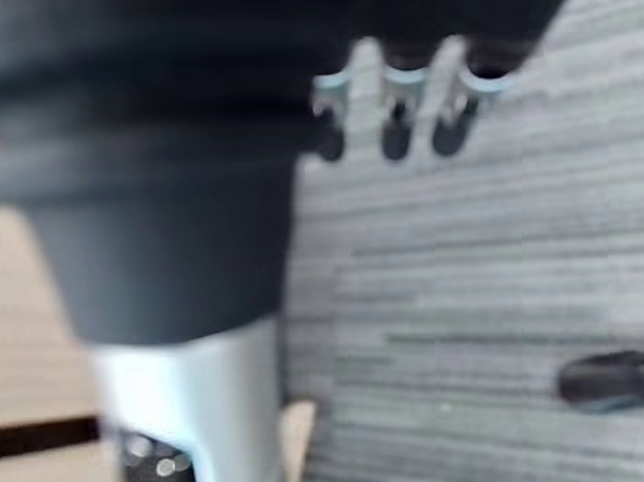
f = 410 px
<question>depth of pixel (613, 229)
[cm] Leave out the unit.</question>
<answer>54</answer>
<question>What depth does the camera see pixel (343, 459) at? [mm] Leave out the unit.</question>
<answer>636</answer>
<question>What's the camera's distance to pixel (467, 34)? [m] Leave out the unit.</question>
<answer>0.08</answer>
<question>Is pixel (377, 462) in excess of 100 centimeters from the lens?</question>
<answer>No</answer>
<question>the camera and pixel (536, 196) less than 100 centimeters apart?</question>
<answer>Yes</answer>
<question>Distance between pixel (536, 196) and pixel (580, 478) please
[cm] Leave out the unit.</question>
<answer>37</answer>
